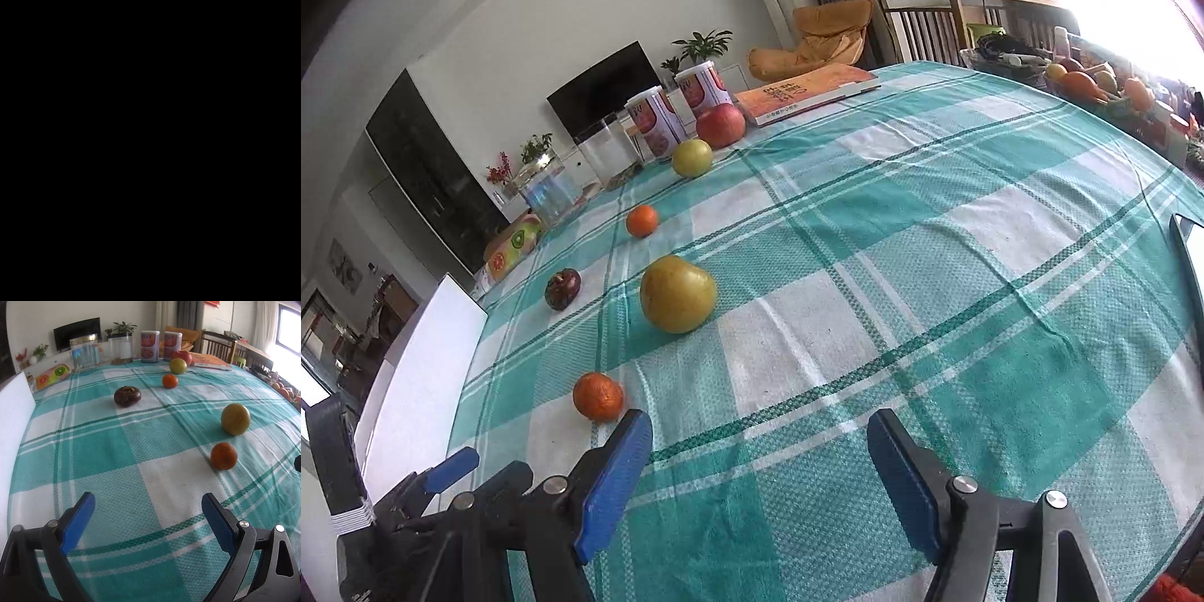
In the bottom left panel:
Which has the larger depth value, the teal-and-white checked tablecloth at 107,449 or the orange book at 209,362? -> the orange book
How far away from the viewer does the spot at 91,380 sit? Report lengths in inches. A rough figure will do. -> ~13 in
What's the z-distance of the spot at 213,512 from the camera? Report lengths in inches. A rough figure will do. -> ~3 in
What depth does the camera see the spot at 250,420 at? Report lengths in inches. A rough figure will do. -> ~7 in
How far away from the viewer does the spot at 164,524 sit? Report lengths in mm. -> ~115 mm
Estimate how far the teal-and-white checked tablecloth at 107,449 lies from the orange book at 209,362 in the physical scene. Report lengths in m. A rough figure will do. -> ~0.50 m
